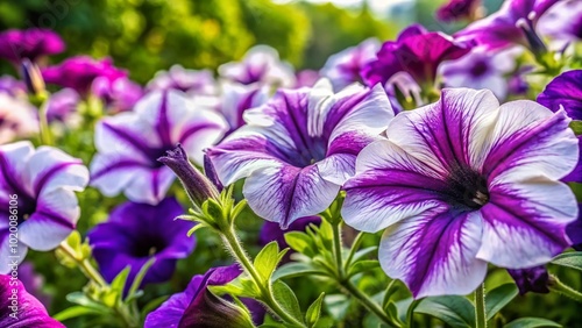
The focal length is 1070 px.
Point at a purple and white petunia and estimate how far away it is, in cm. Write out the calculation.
Location: (466, 191)
Endpoints: (356, 228), (577, 149)
Size in the image = √((577 − 356)² + (228 − 149)²) = 235 px
Actual size ≈ 7.4 cm
Distance from the camera = focal length × actual size / size in the image = 1070 × 7.4 / 235 = 33.7 cm
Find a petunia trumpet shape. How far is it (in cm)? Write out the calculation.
Location: (300, 148)
Endpoints: (224, 183), (384, 94)
Size in the image = √((384 − 224)² + (183 − 94)²) = 183 px
Actual size ≈ 6.6 cm
Distance from the camera = focal length × actual size / size in the image = 1070 × 6.6 / 183 = 38.6 cm
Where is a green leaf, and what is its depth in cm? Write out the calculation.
Location: (76, 312)
Endpoints: (52, 316), (103, 312)
Size in the image = √((103 − 52)² + (316 − 312)²) = 51 px
Actual size ≈ 2.2 cm
Distance from the camera = focal length × actual size / size in the image = 1070 × 2.2 / 51 = 46.2 cm
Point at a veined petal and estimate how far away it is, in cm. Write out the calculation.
Location: (447, 129)
Endpoints: (394, 142), (495, 113)
Size in the image = √((495 − 394)² + (142 − 113)²) = 105 px
Actual size ≈ 3.5 cm
Distance from the camera = focal length × actual size / size in the image = 1070 × 3.5 / 105 = 35.7 cm
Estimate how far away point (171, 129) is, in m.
0.552
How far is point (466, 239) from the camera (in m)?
0.321
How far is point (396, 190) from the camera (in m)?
0.346
